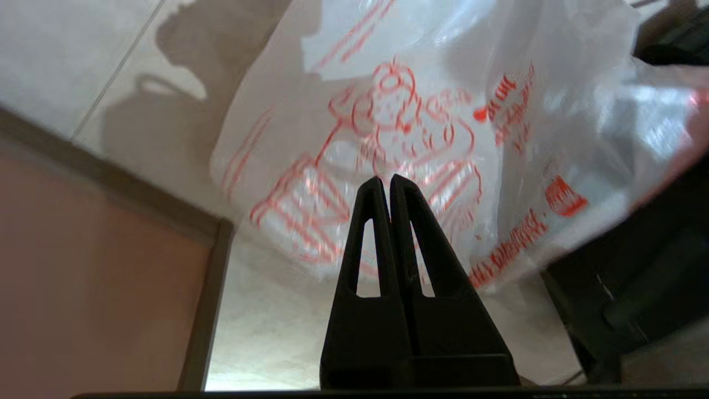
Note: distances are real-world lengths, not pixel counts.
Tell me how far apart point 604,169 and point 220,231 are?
373 millimetres

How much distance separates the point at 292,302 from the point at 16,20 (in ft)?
1.394

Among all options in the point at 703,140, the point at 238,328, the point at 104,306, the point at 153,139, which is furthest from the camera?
the point at 238,328

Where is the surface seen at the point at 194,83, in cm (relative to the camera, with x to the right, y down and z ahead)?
(-14.3, -11.0, 32.6)

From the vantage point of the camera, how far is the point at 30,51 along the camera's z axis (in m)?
0.292

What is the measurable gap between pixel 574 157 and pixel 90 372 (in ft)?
1.279

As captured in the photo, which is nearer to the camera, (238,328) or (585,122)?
(585,122)

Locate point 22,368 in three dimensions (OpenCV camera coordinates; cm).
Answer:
(-20.9, 10.3, 23.0)

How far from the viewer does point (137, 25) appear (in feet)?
0.958

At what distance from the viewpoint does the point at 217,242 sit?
0.405 metres

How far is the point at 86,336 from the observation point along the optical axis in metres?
0.266

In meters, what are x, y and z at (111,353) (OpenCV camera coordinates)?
(-0.182, 0.111, 0.271)

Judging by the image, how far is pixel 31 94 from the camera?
0.310m

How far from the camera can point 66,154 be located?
1.123 feet

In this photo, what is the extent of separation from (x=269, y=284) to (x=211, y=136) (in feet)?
0.766

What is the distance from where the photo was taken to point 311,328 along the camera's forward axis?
23.11 inches

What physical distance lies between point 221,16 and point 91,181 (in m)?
0.200

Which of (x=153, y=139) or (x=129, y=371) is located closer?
(x=129, y=371)

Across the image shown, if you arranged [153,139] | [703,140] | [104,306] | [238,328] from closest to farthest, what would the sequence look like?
[703,140]
[104,306]
[153,139]
[238,328]

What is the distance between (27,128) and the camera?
1.062 ft

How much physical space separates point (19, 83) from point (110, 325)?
0.218 metres

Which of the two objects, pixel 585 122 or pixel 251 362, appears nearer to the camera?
pixel 585 122

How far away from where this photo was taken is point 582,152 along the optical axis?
269mm
